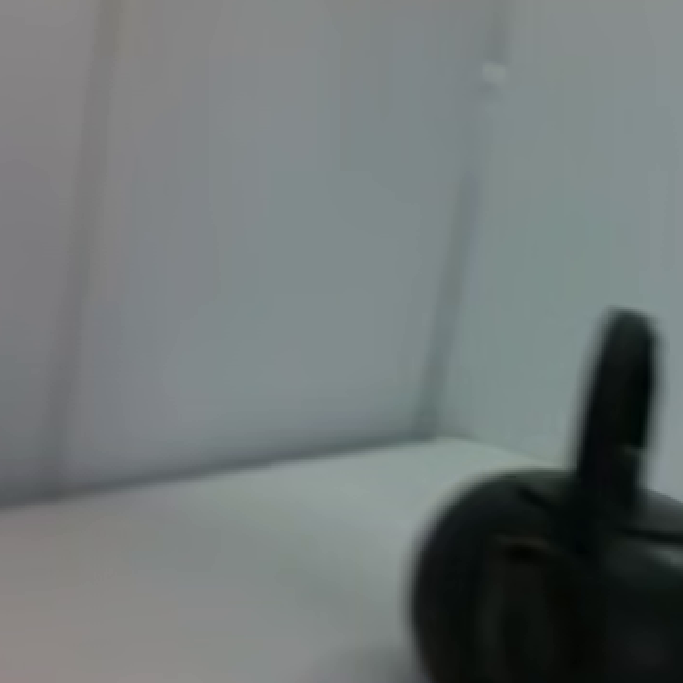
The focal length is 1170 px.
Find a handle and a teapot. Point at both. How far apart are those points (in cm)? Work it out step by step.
Handle: at (618, 396), depth ≈ 38.3 cm
Teapot: at (595, 645), depth ≈ 37.1 cm
Gap across the image ≈ 8.0 cm
Depth gap = 38.3 - 37.1 = 1.2 cm
Total distance = sqrt(gap across the image^2 + depth gap^2) = sqrt(8.0^2 + 1.2^2) = 8.1 cm
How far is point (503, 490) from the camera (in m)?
0.421
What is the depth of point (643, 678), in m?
0.373
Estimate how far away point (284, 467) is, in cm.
74.2
